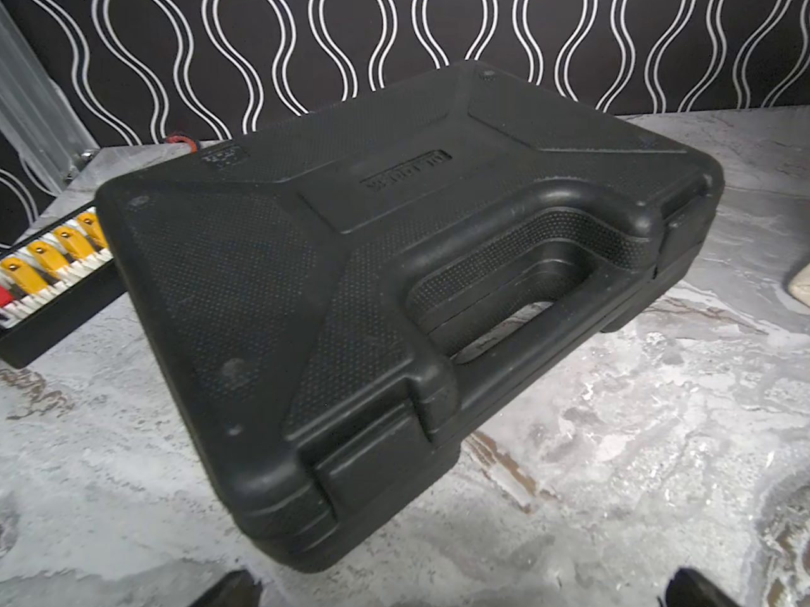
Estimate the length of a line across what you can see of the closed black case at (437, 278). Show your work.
Real span ≈ 22.5 cm
Endpoints: (171, 394), (713, 159)
Span in pixels = √((713 − 171)² + (394 − 159)²) = 591 px
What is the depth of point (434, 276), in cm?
15.5
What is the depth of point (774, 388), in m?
0.193
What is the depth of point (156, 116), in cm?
37.6
